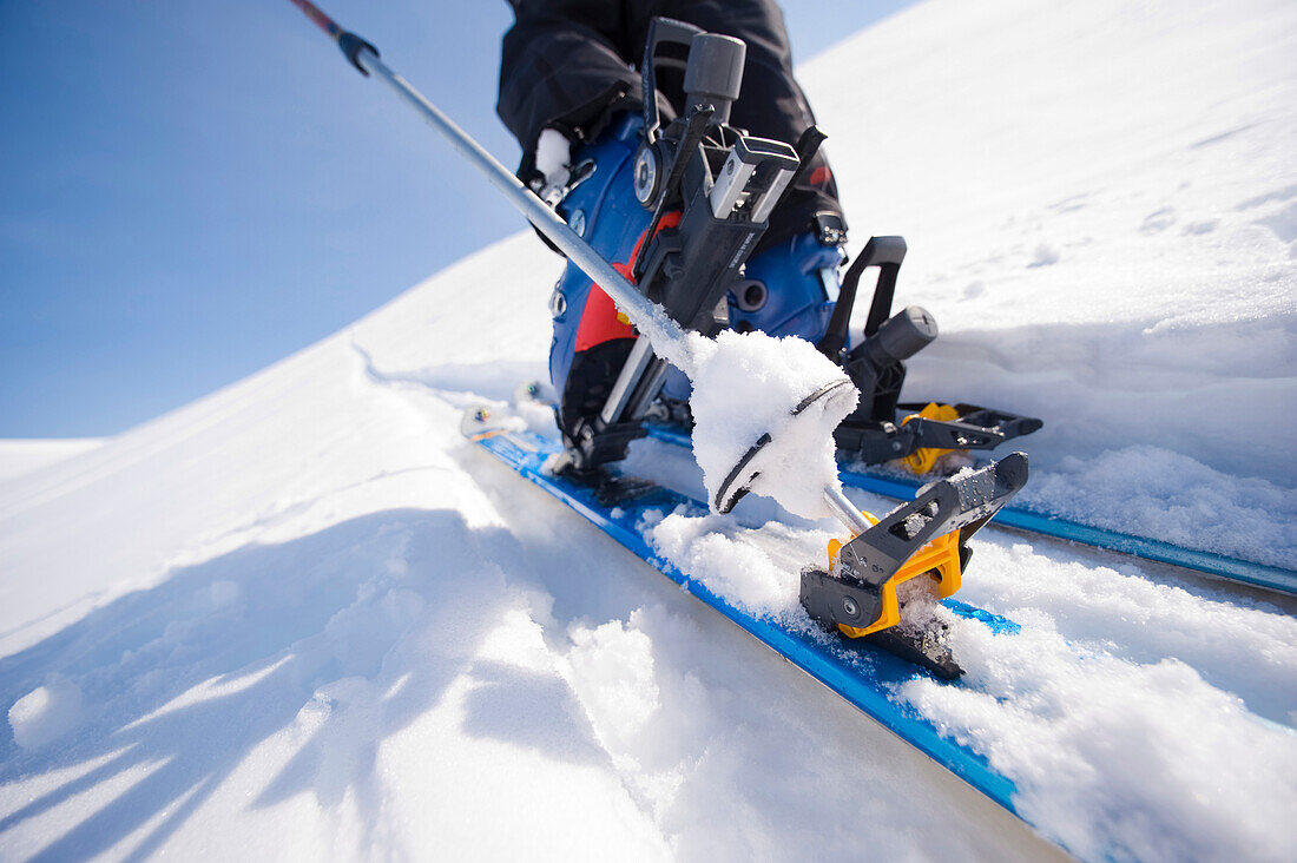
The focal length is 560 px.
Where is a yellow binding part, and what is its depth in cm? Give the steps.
Pixel: (915, 566)
Opposite edges: (838, 625), (959, 551)
Size in pixels = sqrt((959 - 838)**2 + (625 - 551)**2) = 142 px
Actual size ~ 8.0 cm
Distance = focal length * actual size / size in pixels = 560 * 8.0 / 142 = 31.5 cm
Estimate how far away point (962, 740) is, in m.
0.280
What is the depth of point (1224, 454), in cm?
44.0
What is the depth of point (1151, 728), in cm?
25.4
